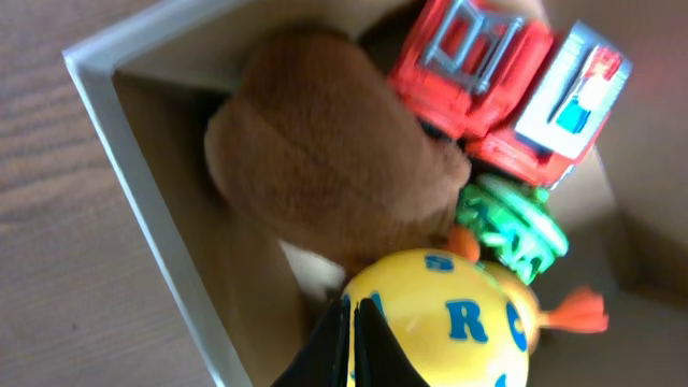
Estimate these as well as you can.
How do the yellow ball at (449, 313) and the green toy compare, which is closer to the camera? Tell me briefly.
It looks like the yellow ball is nearer.
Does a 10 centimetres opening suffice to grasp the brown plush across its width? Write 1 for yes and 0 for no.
1
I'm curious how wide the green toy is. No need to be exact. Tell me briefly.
5 centimetres or so.
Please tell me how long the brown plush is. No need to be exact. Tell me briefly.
Approximately 9 centimetres.
